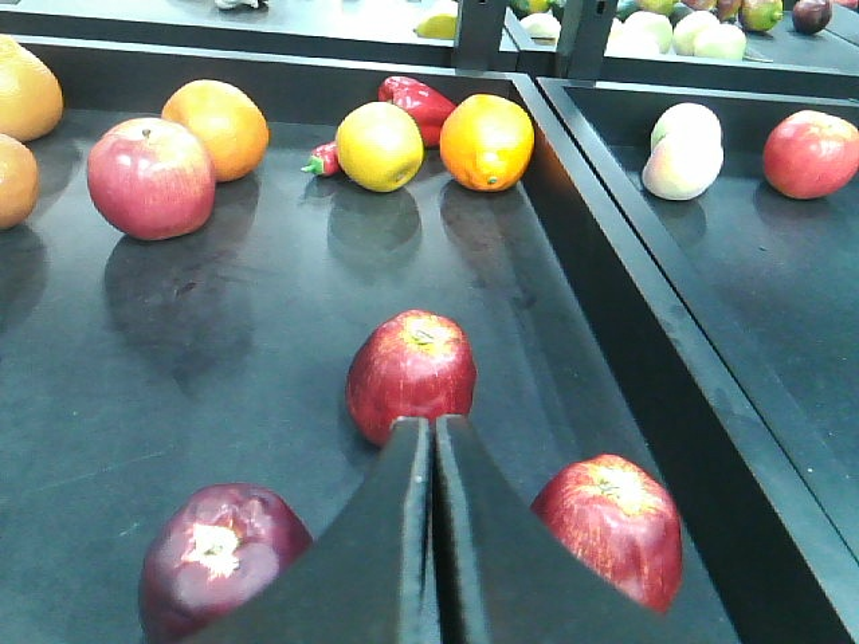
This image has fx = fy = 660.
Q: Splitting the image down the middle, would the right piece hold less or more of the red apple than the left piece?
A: more
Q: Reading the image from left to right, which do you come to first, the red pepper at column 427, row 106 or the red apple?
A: the red pepper
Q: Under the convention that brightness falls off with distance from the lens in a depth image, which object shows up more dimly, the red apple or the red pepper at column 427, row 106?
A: the red pepper
